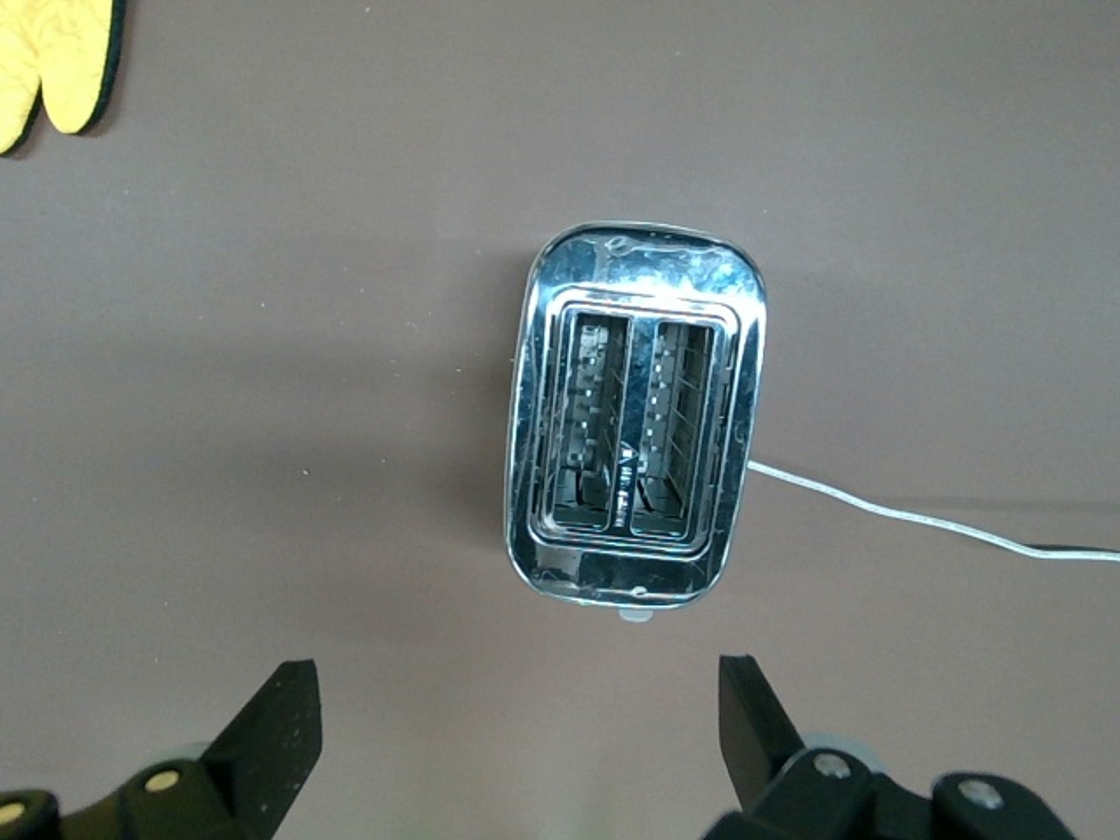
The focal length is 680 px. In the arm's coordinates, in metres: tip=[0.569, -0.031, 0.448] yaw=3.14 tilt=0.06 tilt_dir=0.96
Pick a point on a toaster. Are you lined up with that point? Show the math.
Toaster: at (641, 433)
Spot straight below the gripper: (556, 445)
Offset right in the image ≈ 0.053 m
Offset up in the image ≈ 0.009 m
Image right, in the arm's axes = (cos(yaw), sin(yaw)) = (cos(3.14), sin(3.14)) = (-1.000, 0.002)
Image up, in the arm's axes = (-sin(yaw), cos(yaw)) = (-0.002, -1.000)
Move = offset right · image right + offset up · image up = 0.053 · (-1.000, 0.002) + 0.009 · (-0.002, -1.000) = (-0.053, -0.009) m
Target = tip + move = (0.569, -0.031) + (-0.053, -0.009) = (0.516, -0.040) m
Distance to move = √((-0.053)² + (-0.009)²) = 0.054 m
Lined up (within 0.02 m)? 0.054 ≥ 0.02, so no
